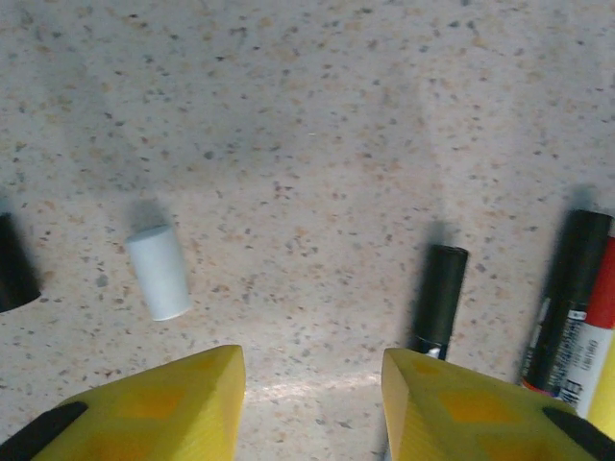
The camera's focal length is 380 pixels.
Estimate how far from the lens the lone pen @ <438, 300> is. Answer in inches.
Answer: 5.8 inches
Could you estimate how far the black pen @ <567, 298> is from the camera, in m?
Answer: 0.155 metres
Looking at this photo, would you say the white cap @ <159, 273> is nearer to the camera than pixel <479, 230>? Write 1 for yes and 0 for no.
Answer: 1
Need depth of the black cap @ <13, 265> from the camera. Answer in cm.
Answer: 12.6 centimetres
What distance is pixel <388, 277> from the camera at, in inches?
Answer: 6.1 inches
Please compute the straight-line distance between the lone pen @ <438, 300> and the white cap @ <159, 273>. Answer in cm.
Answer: 10.6 centimetres
